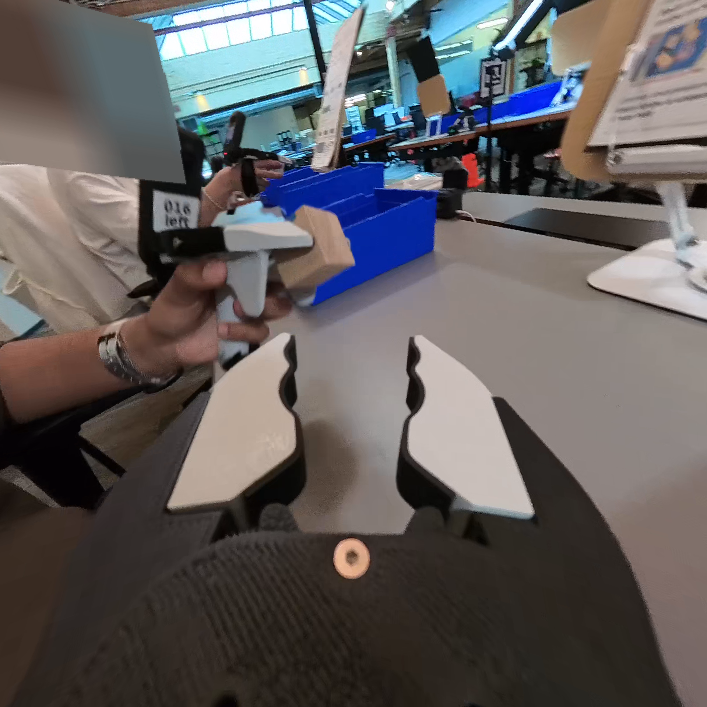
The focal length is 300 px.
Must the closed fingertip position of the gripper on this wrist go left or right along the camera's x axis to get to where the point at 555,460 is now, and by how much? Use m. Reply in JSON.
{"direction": "right", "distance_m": 0.050}

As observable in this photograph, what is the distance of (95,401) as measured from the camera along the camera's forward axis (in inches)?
13.47

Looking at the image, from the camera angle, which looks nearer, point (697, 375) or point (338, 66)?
point (697, 375)

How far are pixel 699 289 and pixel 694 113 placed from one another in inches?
6.80

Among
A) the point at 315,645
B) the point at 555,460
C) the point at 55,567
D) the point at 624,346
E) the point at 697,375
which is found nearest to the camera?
the point at 315,645

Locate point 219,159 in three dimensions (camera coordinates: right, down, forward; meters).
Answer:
(-0.600, -0.865, 1.327)

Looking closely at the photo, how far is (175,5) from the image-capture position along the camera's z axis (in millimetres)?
4190

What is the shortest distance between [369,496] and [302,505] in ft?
0.176

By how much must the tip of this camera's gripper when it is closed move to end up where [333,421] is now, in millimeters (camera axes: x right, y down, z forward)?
(-20, 74, 147)

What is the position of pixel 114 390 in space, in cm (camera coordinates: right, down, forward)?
(-25.6, 3.9, 31.8)

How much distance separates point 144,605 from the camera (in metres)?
0.045

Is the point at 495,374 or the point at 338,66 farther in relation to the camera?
the point at 338,66

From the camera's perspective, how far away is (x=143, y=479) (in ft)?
0.219

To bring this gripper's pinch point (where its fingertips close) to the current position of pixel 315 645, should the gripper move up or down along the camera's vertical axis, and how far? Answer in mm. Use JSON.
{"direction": "down", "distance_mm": 47}

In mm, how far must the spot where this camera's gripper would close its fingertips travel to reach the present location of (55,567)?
276

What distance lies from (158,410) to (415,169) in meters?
5.059

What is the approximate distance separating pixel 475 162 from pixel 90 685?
4.066m

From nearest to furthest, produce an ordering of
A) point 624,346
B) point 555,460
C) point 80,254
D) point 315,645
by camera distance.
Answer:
point 315,645 → point 555,460 → point 624,346 → point 80,254

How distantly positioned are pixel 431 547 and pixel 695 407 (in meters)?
0.294

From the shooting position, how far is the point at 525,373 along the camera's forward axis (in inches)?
11.14

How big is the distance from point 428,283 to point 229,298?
325mm

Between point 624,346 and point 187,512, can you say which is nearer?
point 187,512

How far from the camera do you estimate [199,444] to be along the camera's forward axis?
7.5 centimetres

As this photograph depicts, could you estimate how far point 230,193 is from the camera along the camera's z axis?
2.786ft

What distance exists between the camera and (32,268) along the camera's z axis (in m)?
0.850

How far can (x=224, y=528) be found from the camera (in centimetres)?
6.1

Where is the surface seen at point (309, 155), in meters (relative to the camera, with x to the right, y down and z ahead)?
(-0.670, -3.034, 4.555)
